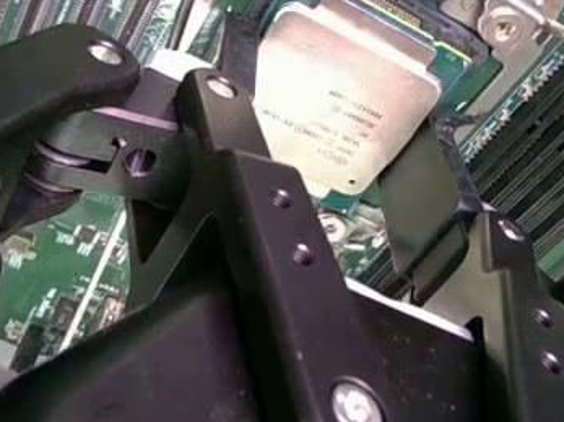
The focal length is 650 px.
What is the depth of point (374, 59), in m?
0.139
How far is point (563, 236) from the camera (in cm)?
18.0
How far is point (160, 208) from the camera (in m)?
0.113
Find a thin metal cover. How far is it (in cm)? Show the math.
Position in the image: (343, 96)
Opposite edges: (260, 48), (409, 138)
Apparent size = sqrt((409 - 260)^2 + (138 - 48)^2) = 174 px
Real size ≈ 4.0 cm
Depth = focal length * real size / apparent size = 650 * 4.0 / 174 = 14.9 cm
